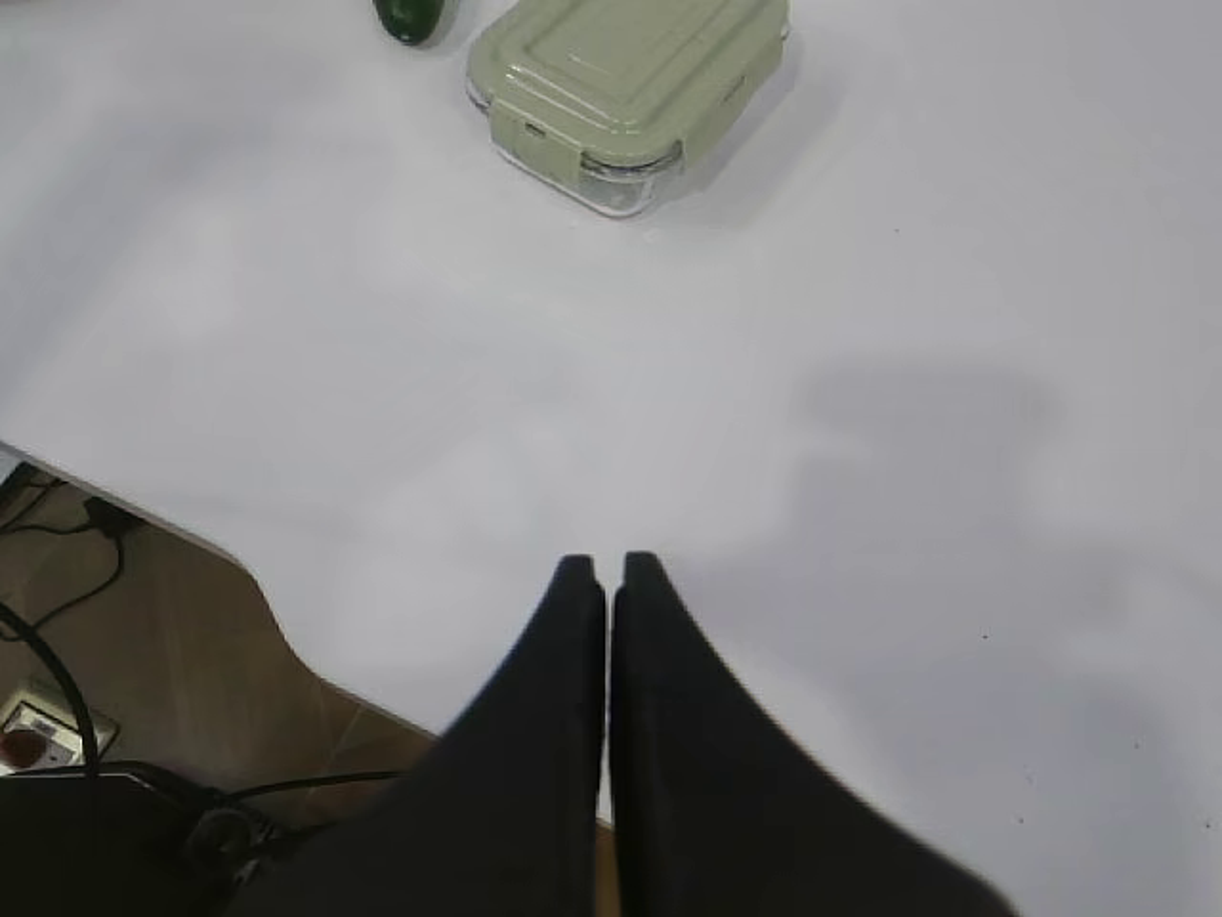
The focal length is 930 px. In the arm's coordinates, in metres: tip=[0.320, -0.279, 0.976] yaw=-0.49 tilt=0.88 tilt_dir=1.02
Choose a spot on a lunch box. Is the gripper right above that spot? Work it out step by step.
Lunch box: pixel (631, 81)
Where the gripper would land: (552, 778)
Gap right in the image ≈ 0.028 m
Gap up in the image ≈ 0.262 m
Image right, in the arm's axes = (cos(yaw), sin(yaw)) = (cos(-0.49), sin(-0.49)) = (0.882, -0.471)
Image up, in the arm's axes = (-sin(yaw), cos(yaw)) = (0.471, 0.882)
Move = gap right * image right + gap up * image up = 0.028 * (0.882, -0.471) + 0.262 * (0.471, 0.882) = (0.148, 0.218) m
New position = tip + move = (0.320, -0.279) + (0.148, 0.218) = (0.468, -0.061) m
Length of the move = sqrt(0.148^2 + 0.218^2) = 0.263 m
Lined up (within 0.02 m)? 0.263 >= 0.02, so no
